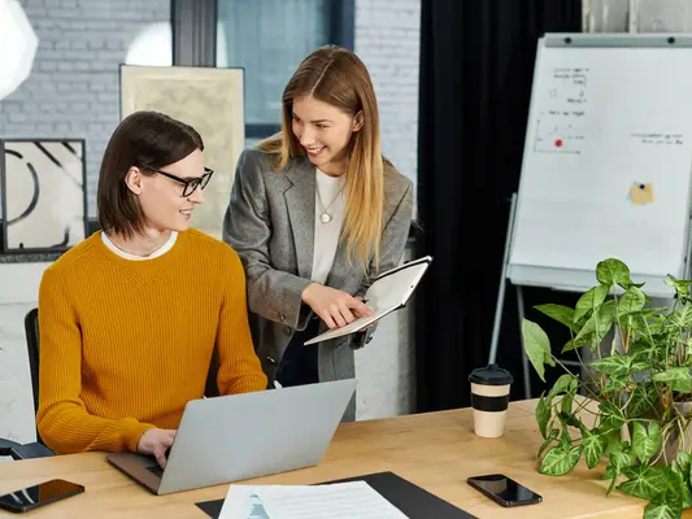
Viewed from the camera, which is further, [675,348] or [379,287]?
[379,287]

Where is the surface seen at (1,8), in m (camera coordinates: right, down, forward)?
(-1.15, -0.84, 3.56)

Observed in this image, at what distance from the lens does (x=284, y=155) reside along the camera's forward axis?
235cm

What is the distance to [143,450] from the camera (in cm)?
177

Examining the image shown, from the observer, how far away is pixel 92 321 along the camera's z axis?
201 centimetres

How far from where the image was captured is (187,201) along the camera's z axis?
2.04 meters

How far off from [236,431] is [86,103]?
2404mm

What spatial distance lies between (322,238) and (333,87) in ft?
1.18

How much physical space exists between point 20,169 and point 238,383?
1669 mm

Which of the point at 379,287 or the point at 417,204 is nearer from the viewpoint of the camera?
the point at 379,287

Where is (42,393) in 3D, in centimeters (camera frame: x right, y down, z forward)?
(-55, 25, 195)

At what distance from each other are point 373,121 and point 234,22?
1.95 metres

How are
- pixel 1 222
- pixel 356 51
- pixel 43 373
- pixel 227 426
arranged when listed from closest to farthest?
pixel 227 426
pixel 43 373
pixel 1 222
pixel 356 51

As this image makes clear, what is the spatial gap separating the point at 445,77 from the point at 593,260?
0.91 m

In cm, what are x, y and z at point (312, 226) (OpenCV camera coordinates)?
(-8, -7, 238)

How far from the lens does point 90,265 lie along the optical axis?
204 cm

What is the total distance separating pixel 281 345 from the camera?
235cm

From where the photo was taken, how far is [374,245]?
2.35 m

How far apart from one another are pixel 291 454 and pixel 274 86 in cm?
267

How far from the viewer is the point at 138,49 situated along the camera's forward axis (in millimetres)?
3833

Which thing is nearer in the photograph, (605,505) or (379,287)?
(605,505)

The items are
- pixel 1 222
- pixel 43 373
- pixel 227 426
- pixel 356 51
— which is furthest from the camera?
pixel 356 51

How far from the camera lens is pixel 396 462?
181cm
